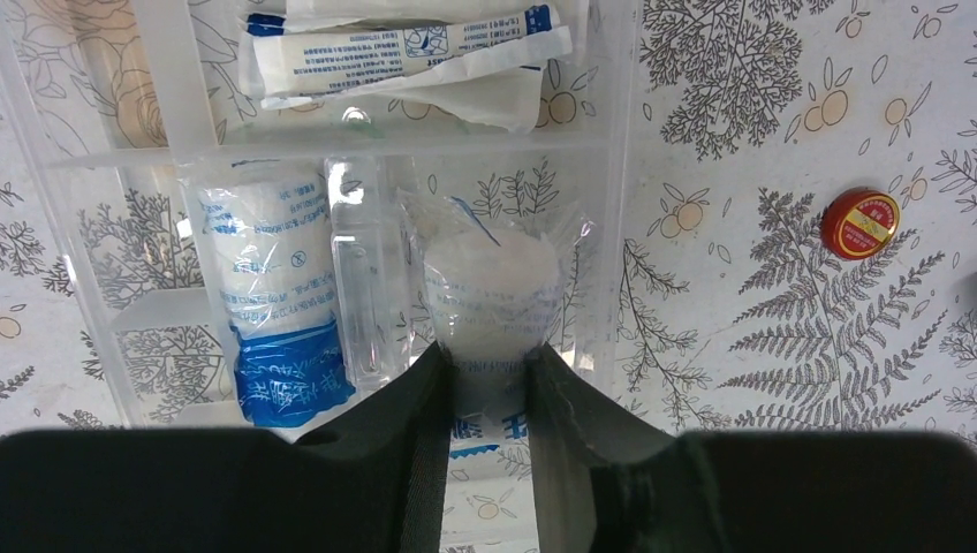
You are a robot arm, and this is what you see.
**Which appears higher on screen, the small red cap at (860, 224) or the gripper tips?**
the small red cap at (860, 224)

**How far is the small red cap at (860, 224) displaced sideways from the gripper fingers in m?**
right by 0.134 metres

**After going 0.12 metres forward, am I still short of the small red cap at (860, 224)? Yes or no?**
no

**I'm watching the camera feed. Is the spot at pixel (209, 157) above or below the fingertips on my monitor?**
above

